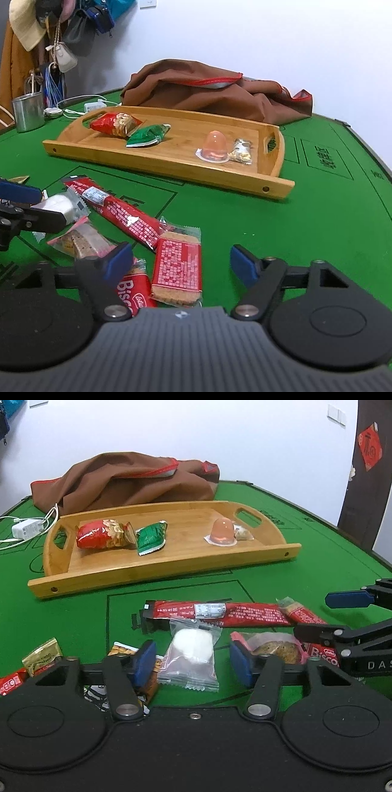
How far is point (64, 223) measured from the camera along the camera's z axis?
0.173 meters

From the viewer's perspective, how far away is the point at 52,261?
0.514 feet

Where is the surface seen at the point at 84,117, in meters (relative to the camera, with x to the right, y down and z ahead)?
(-0.214, -0.152, 0.378)

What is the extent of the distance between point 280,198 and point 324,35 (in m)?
0.816

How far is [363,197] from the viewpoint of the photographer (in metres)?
0.286

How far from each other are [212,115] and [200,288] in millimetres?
406

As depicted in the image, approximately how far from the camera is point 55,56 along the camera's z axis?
2.044 ft

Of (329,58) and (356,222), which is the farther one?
(329,58)

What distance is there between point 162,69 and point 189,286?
52.6cm

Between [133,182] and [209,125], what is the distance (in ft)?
0.797

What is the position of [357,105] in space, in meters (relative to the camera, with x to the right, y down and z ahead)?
(0.671, -0.364, 0.688)

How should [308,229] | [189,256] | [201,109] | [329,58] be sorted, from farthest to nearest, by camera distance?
[329,58], [201,109], [308,229], [189,256]

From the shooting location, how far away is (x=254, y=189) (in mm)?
254

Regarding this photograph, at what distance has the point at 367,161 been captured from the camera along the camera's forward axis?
423 mm

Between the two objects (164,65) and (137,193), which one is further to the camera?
(164,65)

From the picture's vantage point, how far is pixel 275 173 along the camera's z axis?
0.839ft

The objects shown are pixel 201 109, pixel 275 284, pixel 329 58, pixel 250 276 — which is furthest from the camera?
pixel 329 58

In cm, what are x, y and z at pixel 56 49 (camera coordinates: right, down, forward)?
(-52.3, -56.5, 60.3)

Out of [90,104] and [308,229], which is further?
[90,104]

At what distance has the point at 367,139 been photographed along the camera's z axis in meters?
0.740

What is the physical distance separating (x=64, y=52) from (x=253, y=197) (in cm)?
88.0

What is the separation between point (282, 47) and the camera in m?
0.693

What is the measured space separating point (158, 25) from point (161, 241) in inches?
40.72
